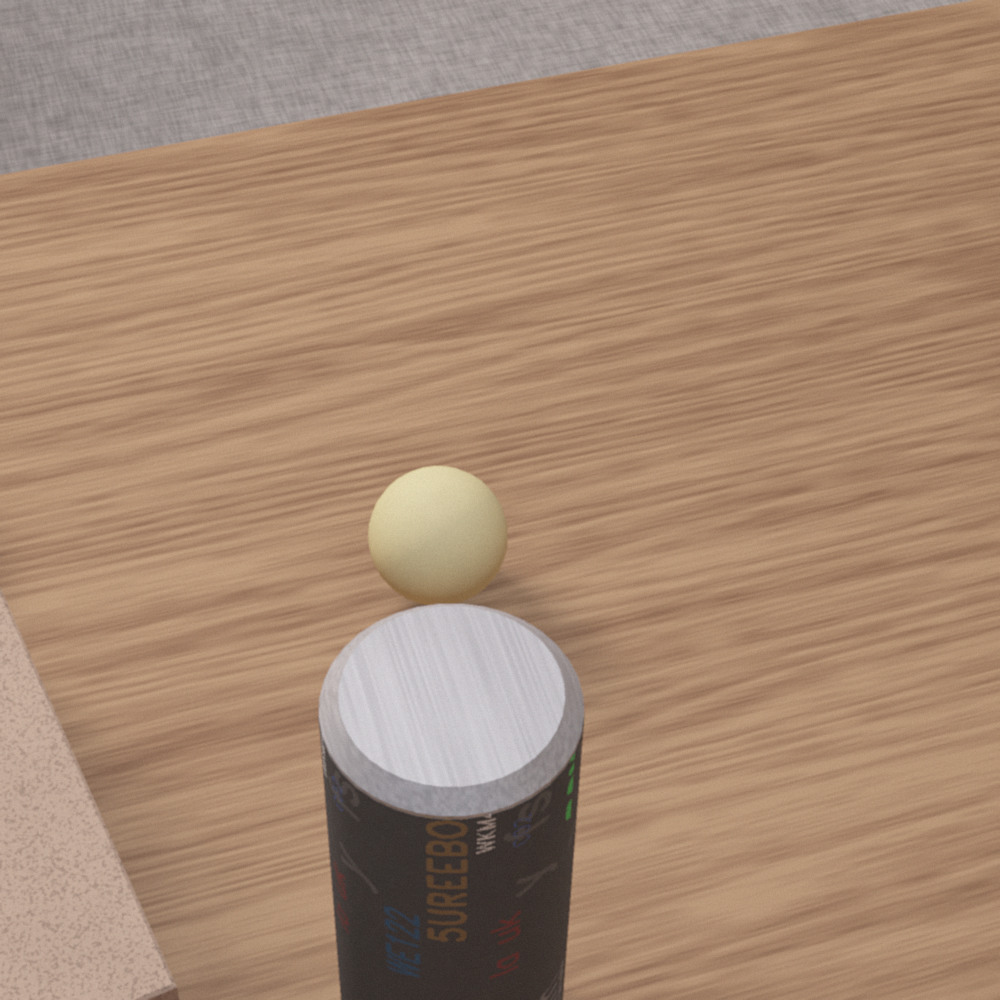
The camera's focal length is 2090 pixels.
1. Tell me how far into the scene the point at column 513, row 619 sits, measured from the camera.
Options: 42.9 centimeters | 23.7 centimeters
42.9 centimeters
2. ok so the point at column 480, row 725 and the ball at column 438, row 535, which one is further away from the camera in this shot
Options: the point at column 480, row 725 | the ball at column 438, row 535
the ball at column 438, row 535
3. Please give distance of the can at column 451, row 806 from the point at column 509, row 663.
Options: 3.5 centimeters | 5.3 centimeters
3.5 centimeters
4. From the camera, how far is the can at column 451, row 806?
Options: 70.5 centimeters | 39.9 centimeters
39.9 centimeters
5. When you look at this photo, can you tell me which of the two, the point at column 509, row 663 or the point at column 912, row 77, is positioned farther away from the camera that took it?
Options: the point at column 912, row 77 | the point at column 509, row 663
the point at column 912, row 77
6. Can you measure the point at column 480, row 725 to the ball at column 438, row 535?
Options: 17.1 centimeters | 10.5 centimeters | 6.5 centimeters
17.1 centimeters
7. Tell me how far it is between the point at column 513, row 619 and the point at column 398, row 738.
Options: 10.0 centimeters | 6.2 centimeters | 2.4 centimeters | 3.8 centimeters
3.8 centimeters
